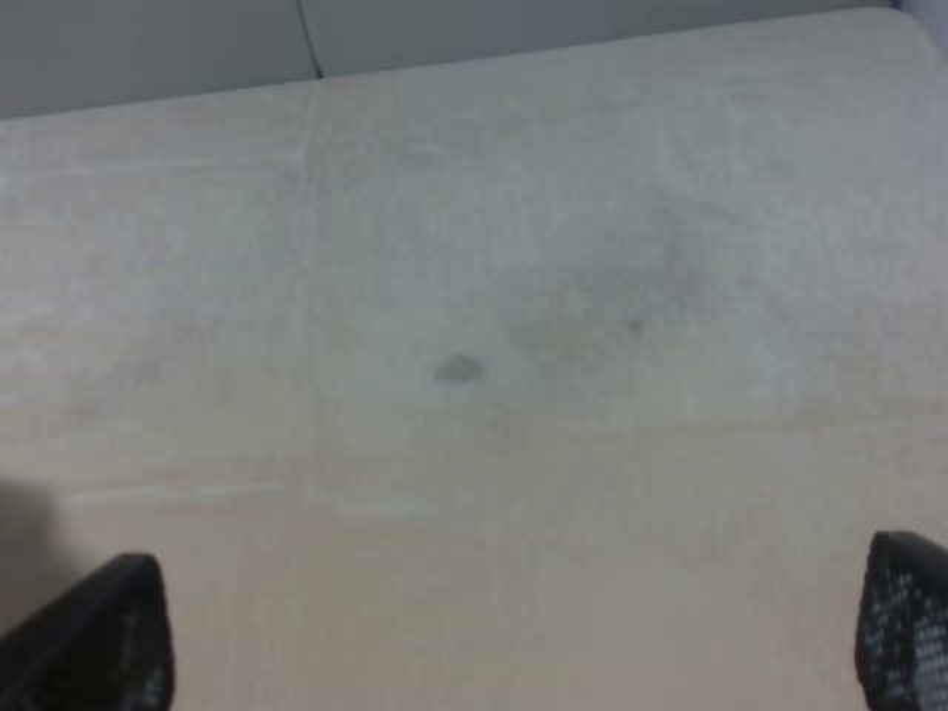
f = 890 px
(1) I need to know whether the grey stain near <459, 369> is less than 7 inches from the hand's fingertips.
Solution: no
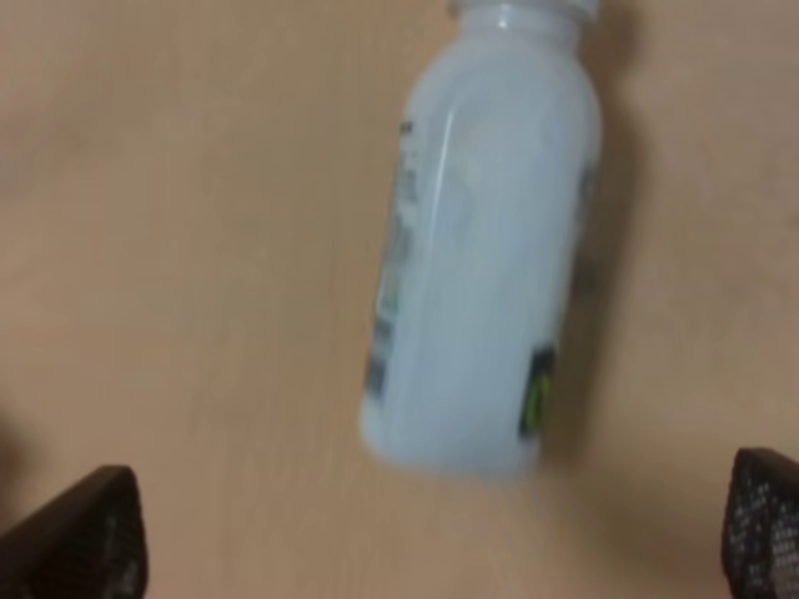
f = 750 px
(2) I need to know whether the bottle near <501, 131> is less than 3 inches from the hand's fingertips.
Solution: no
